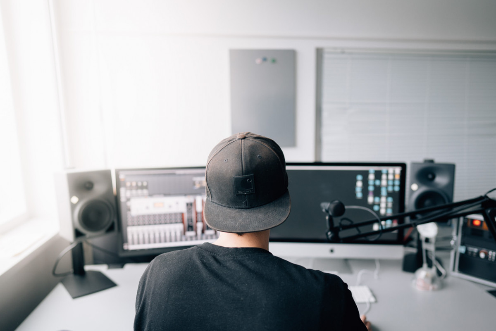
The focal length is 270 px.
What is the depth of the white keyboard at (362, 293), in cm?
117.9
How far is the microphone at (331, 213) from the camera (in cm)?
98.2
